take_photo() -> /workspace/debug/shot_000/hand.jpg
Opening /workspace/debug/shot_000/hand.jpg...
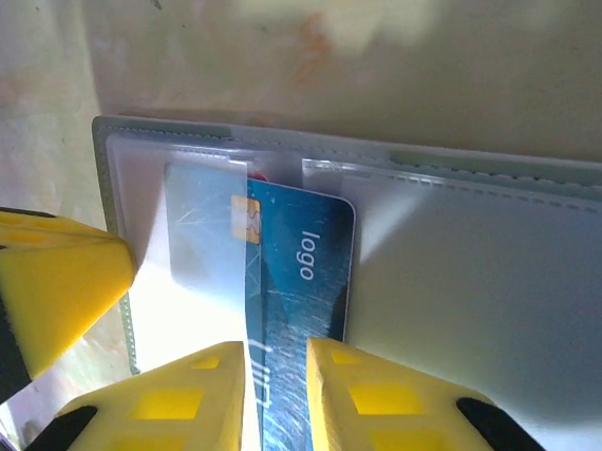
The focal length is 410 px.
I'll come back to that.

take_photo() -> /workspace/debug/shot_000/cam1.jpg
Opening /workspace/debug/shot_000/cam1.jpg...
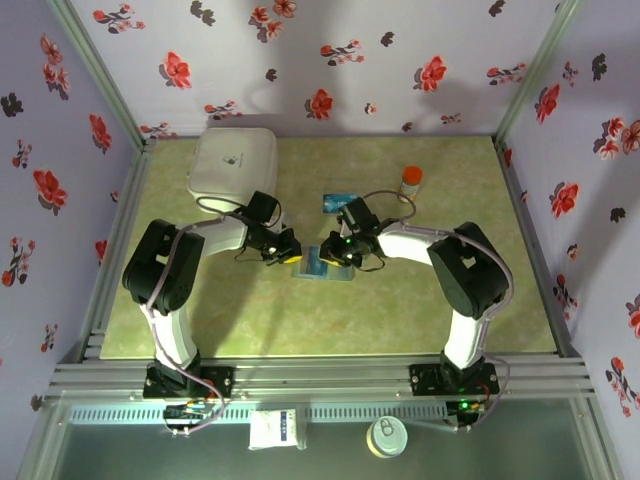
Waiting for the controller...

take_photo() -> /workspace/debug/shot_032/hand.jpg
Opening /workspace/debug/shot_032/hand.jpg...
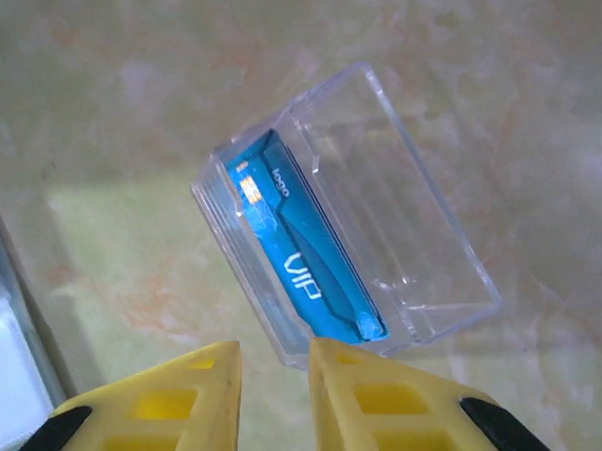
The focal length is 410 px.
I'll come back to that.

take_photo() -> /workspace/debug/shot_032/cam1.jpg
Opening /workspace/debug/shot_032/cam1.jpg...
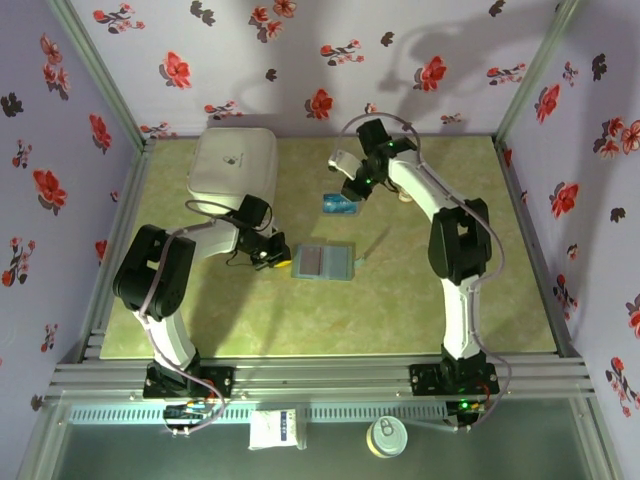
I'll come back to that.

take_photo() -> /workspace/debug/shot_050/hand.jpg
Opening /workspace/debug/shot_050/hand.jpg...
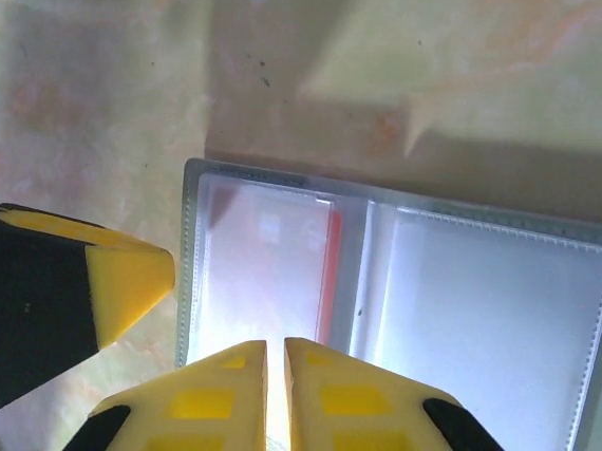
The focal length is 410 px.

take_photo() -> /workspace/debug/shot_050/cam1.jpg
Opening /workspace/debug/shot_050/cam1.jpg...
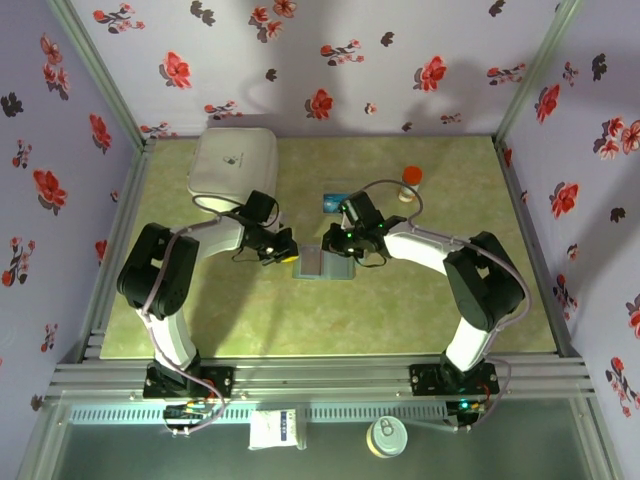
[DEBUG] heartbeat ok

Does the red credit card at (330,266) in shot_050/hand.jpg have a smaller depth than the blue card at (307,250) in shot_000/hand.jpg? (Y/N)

N

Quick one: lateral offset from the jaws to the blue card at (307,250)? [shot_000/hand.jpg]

Right 0.7 centimeters

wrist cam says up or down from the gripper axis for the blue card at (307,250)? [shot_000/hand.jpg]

Up

